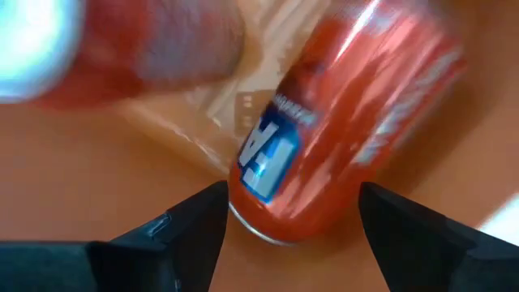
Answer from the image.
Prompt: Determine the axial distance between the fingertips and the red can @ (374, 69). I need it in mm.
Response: 7

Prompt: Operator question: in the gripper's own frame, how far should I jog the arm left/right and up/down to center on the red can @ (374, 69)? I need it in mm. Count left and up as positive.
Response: -32, 50

